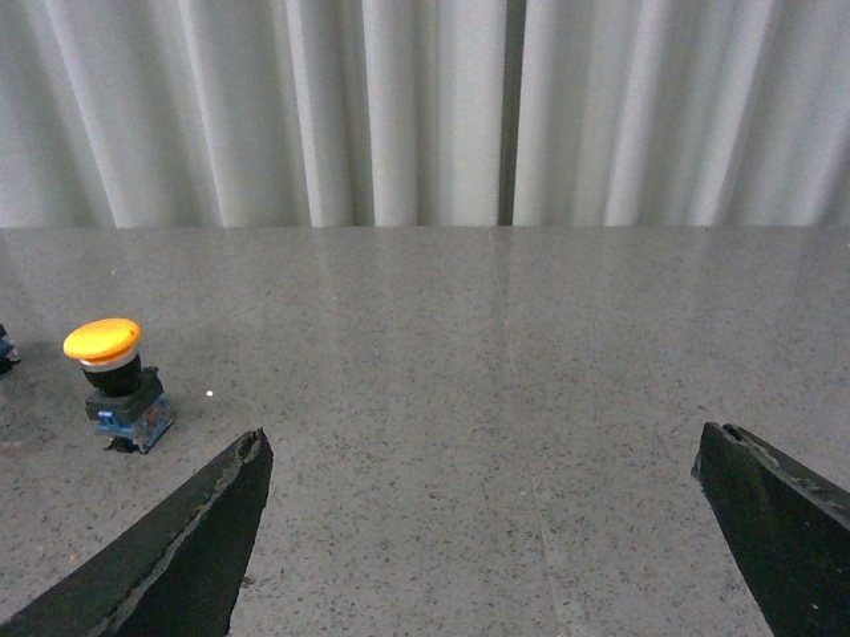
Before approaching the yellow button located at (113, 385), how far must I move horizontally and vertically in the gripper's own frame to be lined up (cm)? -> left: 18.6, then down: 11.0
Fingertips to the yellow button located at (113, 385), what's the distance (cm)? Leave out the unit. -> 27.2
